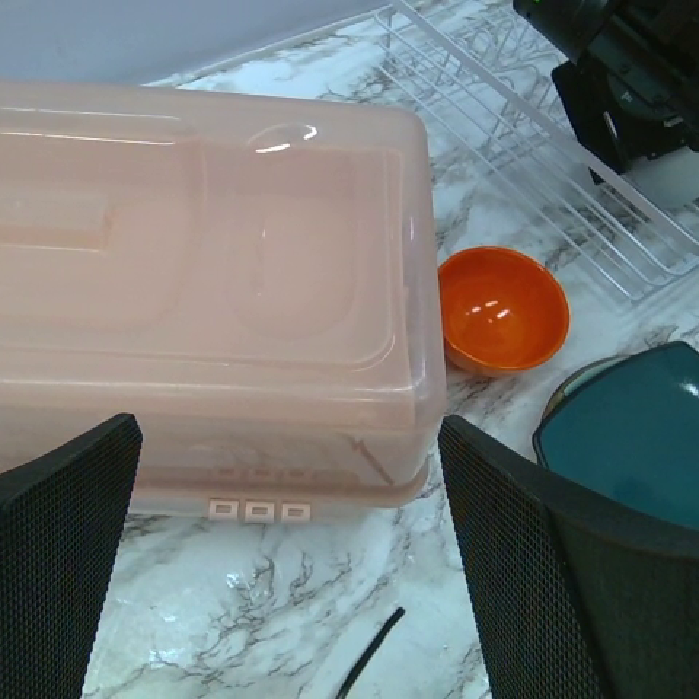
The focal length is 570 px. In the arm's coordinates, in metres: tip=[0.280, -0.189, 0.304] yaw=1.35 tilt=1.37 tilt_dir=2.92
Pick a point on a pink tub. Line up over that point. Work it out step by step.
Pink tub: pixel (133, 262)
Spot straight below the gripper: (291, 578)
Error right in the image ≈ -0.076 m
Error up in the image ≈ 0.110 m
Image right, in the arm's axes = (cos(yaw), sin(yaw)) = (cos(1.35), sin(1.35)) = (0.219, 0.976)
Image up, in the arm's axes = (-sin(yaw), cos(yaw)) = (-0.976, 0.219)
Move = error right × image right + error up × image up = -0.076 × (0.219, 0.976) + 0.110 × (-0.976, 0.219) = (-0.124, -0.050) m
Target = tip + move = (0.280, -0.189) + (-0.124, -0.050) = (0.156, -0.239) m
Distance to move = √((-0.124)² + (-0.050)²) = 0.134 m
Lined up already (within 0.02 m)? 0.134 ≥ 0.02, so no
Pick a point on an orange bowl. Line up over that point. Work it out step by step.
Orange bowl: pixel (506, 307)
Spot straight below the gripper: (291, 578)
Error right in the image ≈ 0.176 m
Error up in the image ≈ 0.211 m
Image right, in the arm's axes = (cos(yaw), sin(yaw)) = (cos(1.35), sin(1.35)) = (0.219, 0.976)
Image up, in the arm's axes = (-sin(yaw), cos(yaw)) = (-0.976, 0.219)
Move = error right × image right + error up × image up = 0.176 × (0.219, 0.976) + 0.211 × (-0.976, 0.219) = (-0.167, 0.218) m
Target = tip + move = (0.280, -0.189) + (-0.167, 0.218) = (0.113, 0.029) m
Distance to move = √((-0.167)² + 0.218²) = 0.275 m
Lined up already (within 0.02 m)? 0.275 ≥ 0.02, so no
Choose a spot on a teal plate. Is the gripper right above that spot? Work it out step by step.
Teal plate: pixel (667, 437)
Spot straight below the gripper: (291, 578)
Error right in the image ≈ 0.282 m
Error up in the image ≈ 0.096 m
Image right, in the arm's axes = (cos(yaw), sin(yaw)) = (cos(1.35), sin(1.35)) = (0.219, 0.976)
Image up, in the arm's axes = (-sin(yaw), cos(yaw)) = (-0.976, 0.219)
Move = error right × image right + error up × image up = 0.282 × (0.219, 0.976) + 0.096 × (-0.976, 0.219) = (-0.032, 0.296) m
Target = tip + move = (0.280, -0.189) + (-0.032, 0.296) = (0.248, 0.107) m
Distance to move = √((-0.032)² + 0.296²) = 0.298 m
Lined up (within 0.02 m)? 0.298 ≥ 0.02, so no
